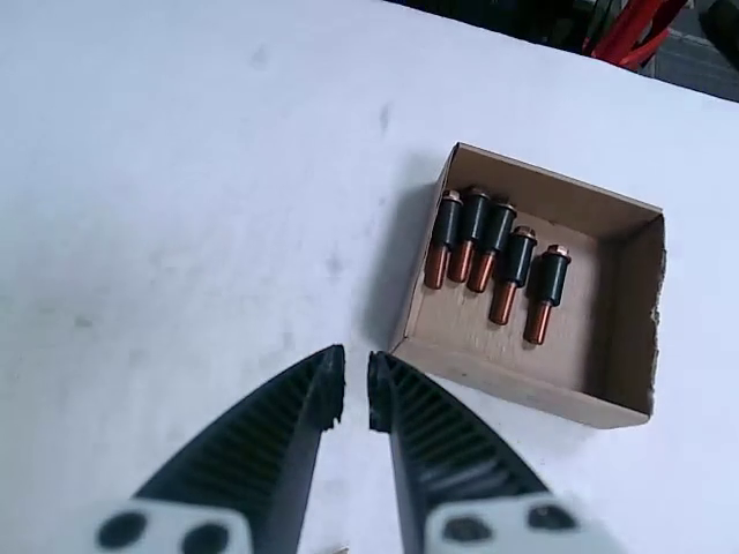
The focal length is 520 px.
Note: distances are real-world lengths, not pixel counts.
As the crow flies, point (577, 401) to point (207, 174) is 11.1 in.
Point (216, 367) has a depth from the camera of 12.7 in.
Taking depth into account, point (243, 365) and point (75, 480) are 4.3 in apart.
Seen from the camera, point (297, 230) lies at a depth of 14.2 in.
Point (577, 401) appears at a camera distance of 11.8 in.
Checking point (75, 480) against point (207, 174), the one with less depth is point (75, 480).
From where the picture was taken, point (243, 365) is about 12.8 in away.
